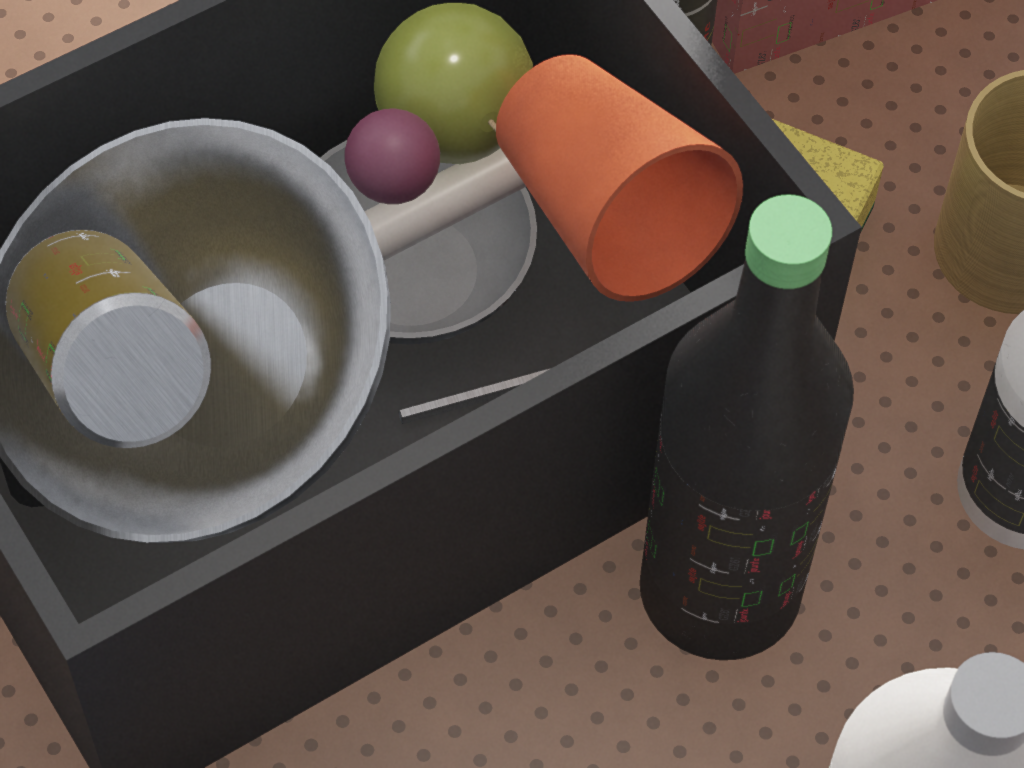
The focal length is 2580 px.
<question>Depth-wise, which is further back, the bottle seen at 748,448 or the bowl seen at 257,311?</question>
<answer>the bowl</answer>
<question>Depth-wise, which is further back, the point at 818,76 or the point at 350,211?</question>
<answer>the point at 818,76</answer>
<question>From this vantage point, how far off is the cup seen at 596,154?</question>
<answer>1099 mm</answer>
